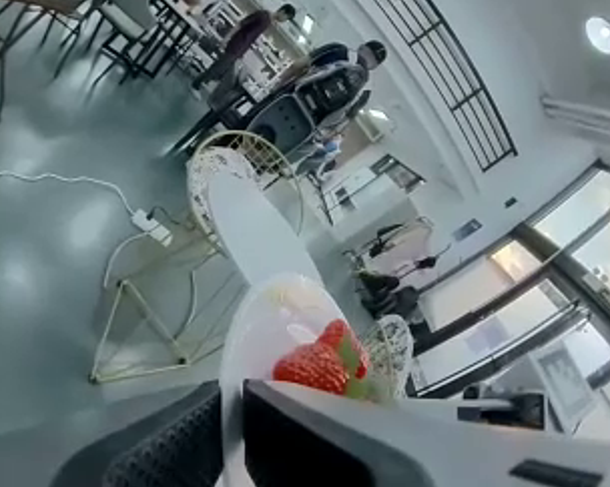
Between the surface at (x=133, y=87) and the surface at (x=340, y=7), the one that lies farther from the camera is the surface at (x=340, y=7).
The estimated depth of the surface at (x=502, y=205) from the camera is 4.80 meters.
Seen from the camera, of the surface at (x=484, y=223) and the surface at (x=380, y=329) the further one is the surface at (x=484, y=223).
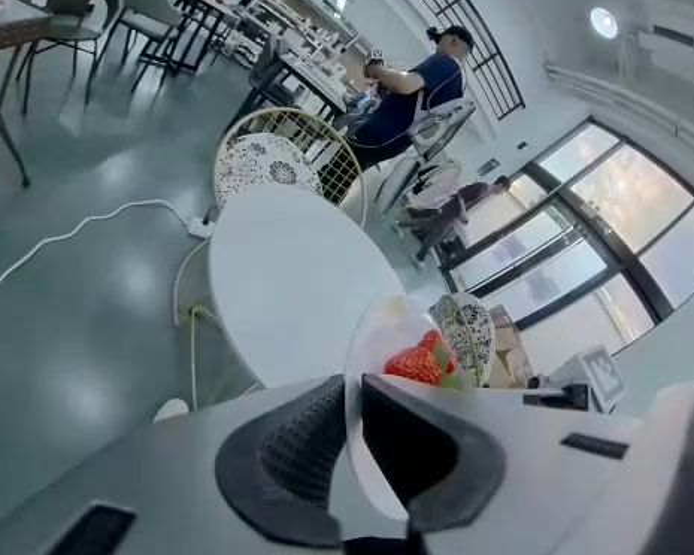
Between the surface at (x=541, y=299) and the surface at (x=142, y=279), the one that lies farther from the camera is the surface at (x=541, y=299).
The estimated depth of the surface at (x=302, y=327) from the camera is 0.30 meters.
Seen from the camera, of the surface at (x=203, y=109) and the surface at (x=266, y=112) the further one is the surface at (x=203, y=109).
